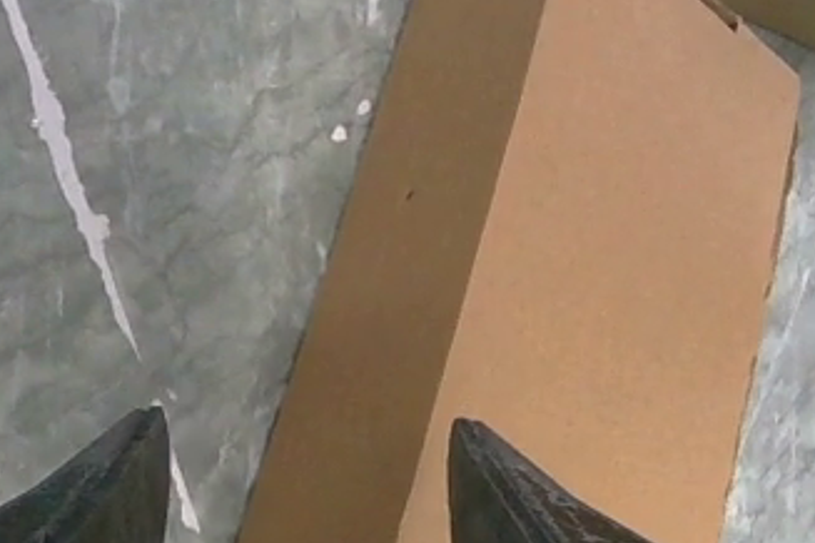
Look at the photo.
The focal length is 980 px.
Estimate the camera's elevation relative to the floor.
19.6cm
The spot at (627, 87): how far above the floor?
5.4cm
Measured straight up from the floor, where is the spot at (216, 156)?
0.0cm
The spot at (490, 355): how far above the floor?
5.2cm
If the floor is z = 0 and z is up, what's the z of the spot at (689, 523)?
5.3cm
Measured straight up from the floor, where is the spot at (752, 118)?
5.4cm
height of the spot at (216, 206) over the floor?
0.0cm
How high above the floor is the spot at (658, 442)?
5.3cm
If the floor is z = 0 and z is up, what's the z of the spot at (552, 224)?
5.3cm
